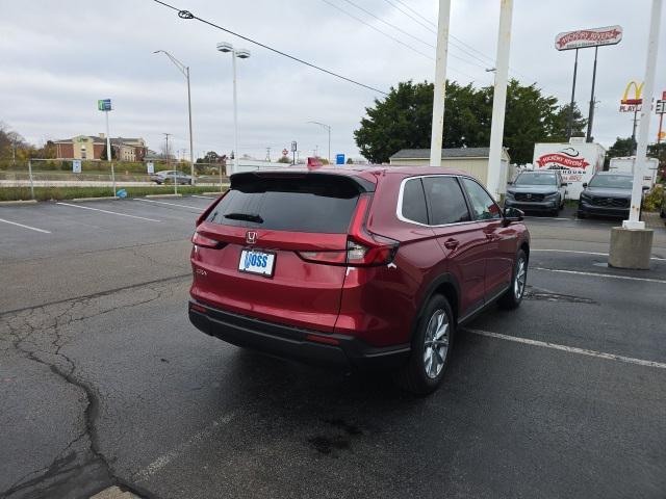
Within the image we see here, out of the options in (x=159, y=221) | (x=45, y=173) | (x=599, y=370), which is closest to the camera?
(x=599, y=370)

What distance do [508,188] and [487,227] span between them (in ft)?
55.3

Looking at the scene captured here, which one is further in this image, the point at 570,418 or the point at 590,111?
the point at 590,111

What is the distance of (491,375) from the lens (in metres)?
4.08

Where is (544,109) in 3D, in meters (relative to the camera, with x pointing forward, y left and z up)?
(42.78, -18.71, 12.37)

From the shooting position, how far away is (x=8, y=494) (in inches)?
99.3

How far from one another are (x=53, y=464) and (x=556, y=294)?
247 inches

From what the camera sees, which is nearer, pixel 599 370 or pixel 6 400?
pixel 6 400

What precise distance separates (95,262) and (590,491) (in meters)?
8.16

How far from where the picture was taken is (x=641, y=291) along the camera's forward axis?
7.10 metres

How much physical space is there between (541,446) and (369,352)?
1214 mm

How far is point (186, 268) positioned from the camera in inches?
324

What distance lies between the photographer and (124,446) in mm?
2973

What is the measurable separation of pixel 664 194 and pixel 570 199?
225 inches

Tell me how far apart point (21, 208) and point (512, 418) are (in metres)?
18.5

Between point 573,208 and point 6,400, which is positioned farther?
point 573,208

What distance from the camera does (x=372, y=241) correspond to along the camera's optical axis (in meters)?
3.04

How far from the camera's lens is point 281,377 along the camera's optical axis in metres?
3.99

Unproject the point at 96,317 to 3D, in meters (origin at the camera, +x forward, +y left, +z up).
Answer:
(5.52, 2.70, -0.78)

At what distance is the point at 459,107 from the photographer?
38250mm

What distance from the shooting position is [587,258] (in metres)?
9.88

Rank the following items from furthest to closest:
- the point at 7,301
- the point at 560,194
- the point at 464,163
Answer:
the point at 464,163 > the point at 560,194 > the point at 7,301

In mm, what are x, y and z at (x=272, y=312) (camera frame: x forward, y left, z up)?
(3264, 410, -424)
